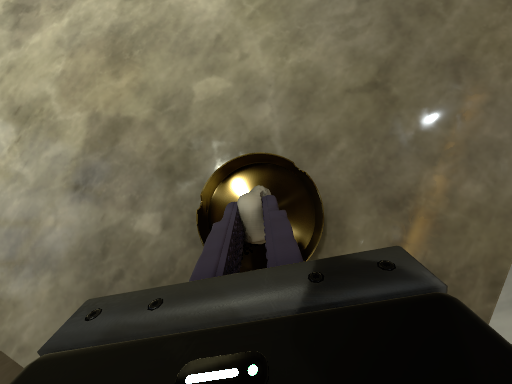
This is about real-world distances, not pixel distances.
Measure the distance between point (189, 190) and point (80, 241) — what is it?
121 mm

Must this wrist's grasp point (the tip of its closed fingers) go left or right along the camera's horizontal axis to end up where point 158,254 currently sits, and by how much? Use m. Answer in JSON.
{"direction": "left", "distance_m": 0.091}

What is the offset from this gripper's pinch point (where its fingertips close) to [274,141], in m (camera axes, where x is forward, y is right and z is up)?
(0.026, 0.020, 0.066)

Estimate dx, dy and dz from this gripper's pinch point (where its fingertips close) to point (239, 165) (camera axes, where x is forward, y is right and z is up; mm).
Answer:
(20, -13, 42)

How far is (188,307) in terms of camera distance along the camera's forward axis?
0.06 metres

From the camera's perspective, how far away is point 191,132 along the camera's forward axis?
22.0cm

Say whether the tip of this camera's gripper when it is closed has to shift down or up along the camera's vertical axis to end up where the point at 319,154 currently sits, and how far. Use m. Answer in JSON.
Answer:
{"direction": "up", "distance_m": 0.052}

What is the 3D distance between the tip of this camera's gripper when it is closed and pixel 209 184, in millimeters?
45

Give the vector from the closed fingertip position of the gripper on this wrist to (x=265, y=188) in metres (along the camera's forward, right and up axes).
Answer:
(-0.001, 0.010, 0.020)

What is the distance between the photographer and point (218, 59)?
0.23 m

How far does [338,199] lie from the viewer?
0.649 feet

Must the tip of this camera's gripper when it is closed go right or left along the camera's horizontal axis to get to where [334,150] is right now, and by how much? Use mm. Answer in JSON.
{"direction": "right", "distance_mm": 77}

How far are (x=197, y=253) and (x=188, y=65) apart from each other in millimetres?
196

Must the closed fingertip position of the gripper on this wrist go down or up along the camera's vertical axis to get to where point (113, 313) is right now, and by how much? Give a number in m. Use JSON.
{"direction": "down", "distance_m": 0.021}

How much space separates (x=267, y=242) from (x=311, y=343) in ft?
0.21

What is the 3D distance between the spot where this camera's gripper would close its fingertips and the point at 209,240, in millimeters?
67

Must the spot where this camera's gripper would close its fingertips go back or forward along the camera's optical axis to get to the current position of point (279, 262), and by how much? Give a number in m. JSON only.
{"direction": "back", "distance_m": 0.094}

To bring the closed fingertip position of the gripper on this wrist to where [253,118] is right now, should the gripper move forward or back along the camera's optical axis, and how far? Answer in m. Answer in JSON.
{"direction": "forward", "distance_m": 0.031}

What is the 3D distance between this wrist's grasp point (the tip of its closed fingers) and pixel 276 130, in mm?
85

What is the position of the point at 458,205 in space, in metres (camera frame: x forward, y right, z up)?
(0.188, 0.176, -0.012)
